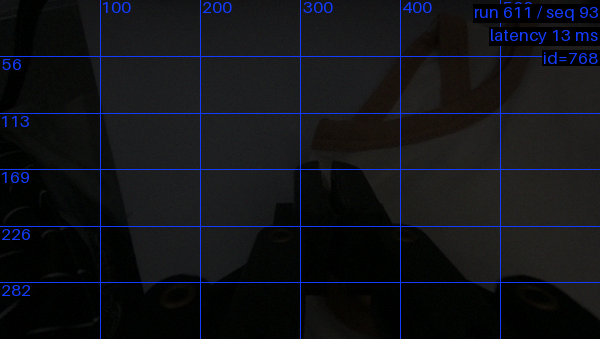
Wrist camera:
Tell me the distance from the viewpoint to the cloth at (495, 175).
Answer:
About 12.7 cm.
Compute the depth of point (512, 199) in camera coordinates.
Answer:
Somewhere near 12.4 cm.
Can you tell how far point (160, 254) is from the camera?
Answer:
10.9 cm from the camera.
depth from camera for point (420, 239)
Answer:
It's about 7.1 cm away.
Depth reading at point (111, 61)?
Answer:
14.5 cm from the camera.
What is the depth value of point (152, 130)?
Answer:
Approximately 13.1 cm.
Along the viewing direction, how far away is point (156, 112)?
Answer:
That's 13.5 cm.
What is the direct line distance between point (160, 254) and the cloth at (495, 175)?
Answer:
Estimated: 13.5 cm.
